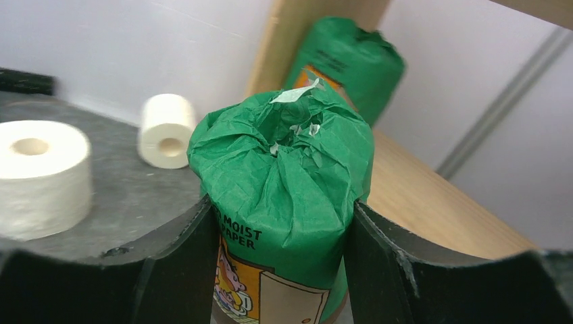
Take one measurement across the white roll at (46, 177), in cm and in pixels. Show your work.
Physical size: about 14.5 cm
Edges: (46, 121), (46, 235)
Size in pixels = 235 - 121 = 114 px
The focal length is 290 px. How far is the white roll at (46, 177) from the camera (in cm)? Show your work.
Distance = focal length * physical size / size in pixels = 290 * 14.5 / 114 = 36.9 cm
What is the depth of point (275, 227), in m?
0.101
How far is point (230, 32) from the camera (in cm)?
52.3
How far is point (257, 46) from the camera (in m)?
0.533
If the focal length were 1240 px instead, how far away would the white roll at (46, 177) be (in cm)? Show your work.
Distance = focal length * physical size / size in pixels = 1240 * 14.5 / 114 = 157.7 cm
